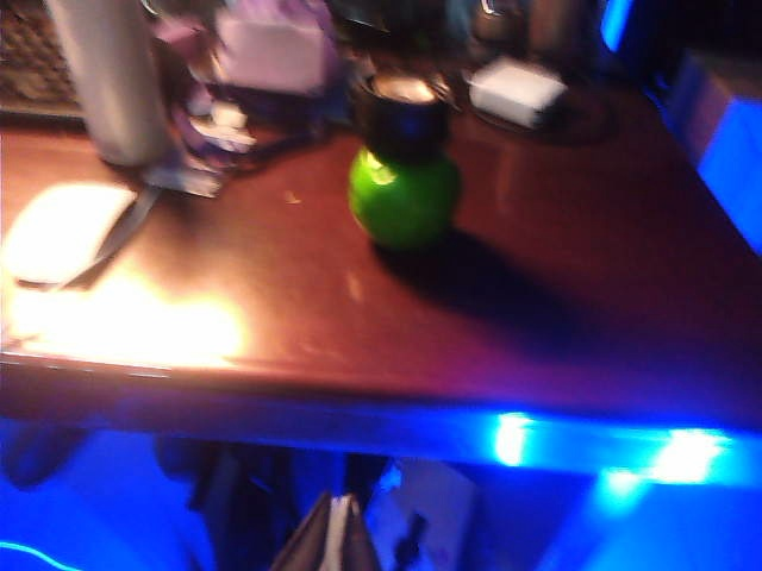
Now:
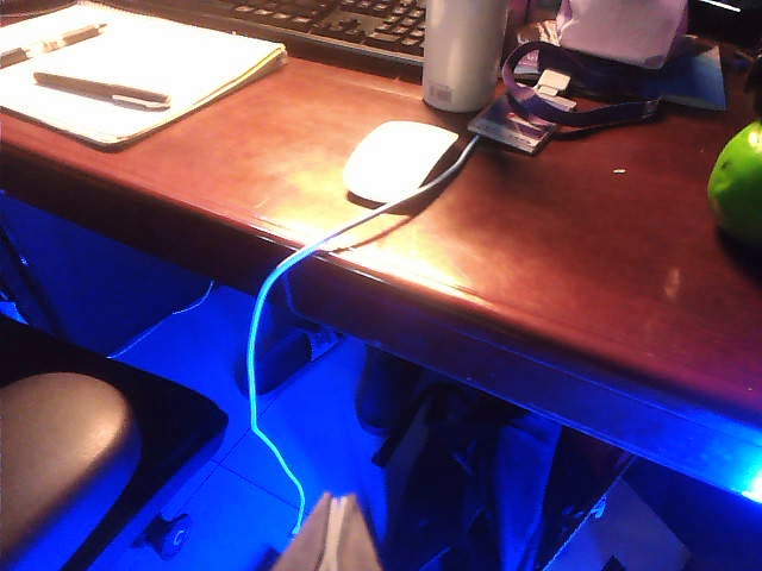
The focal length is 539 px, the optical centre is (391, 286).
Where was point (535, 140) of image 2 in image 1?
[215, 184]
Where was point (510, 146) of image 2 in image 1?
[190, 194]
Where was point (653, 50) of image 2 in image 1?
[311, 80]
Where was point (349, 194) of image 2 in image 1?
[16, 280]
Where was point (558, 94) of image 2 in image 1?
[239, 132]
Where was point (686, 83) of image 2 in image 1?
[349, 105]
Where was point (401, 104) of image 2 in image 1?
[74, 164]
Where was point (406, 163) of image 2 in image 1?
[77, 234]
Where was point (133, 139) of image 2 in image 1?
out of view
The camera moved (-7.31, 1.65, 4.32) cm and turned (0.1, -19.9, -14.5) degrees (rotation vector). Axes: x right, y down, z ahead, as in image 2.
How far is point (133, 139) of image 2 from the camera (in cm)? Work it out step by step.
In image 1: out of view, so can't triangulate
Depth ≈ 42.6 cm
